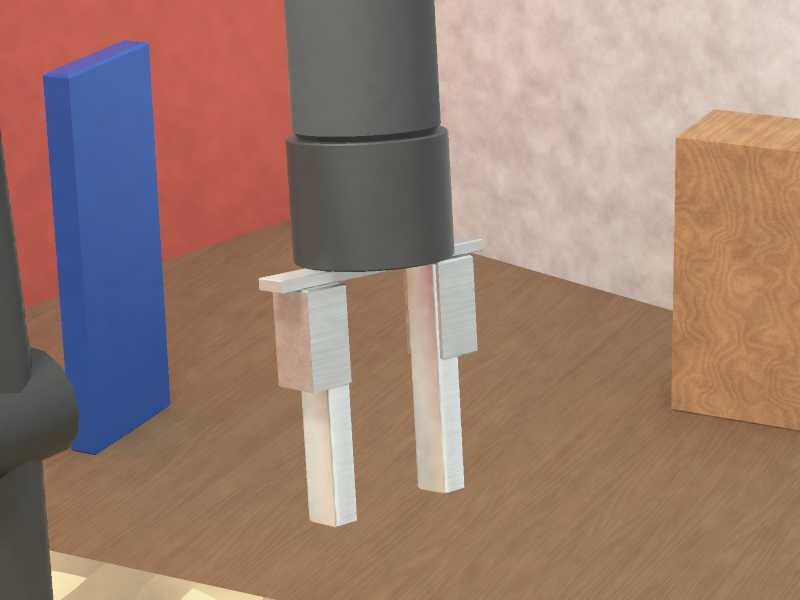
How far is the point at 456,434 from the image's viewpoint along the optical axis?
3.962ft

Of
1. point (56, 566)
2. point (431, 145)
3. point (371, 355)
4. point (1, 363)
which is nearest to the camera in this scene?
point (431, 145)

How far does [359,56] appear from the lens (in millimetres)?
1120

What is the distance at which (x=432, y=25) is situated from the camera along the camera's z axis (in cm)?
114.2

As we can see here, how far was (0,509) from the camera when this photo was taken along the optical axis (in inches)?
54.29

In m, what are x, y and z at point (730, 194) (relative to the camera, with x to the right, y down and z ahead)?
(0.523, -0.167, 3.886)

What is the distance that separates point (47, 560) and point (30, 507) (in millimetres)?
41

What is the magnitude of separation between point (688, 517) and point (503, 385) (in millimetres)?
594

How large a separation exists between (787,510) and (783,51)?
883mm

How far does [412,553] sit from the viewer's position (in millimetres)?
3584

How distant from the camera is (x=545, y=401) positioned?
4.11 m

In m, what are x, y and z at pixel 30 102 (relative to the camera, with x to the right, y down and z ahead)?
(-0.677, -0.362, 4.499)

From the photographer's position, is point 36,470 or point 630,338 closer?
point 36,470

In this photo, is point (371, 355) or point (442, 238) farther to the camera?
point (371, 355)

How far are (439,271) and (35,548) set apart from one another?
347 millimetres

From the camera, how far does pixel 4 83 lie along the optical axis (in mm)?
4446

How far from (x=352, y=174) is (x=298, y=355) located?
8.8 centimetres

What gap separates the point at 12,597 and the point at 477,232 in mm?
3441

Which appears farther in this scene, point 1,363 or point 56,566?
point 56,566

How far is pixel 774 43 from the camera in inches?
164.58

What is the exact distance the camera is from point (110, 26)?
4.59 m

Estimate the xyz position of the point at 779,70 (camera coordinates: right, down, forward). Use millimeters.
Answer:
(647, -391, 4188)

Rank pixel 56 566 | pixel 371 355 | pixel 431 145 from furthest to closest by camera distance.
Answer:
pixel 371 355 > pixel 56 566 > pixel 431 145
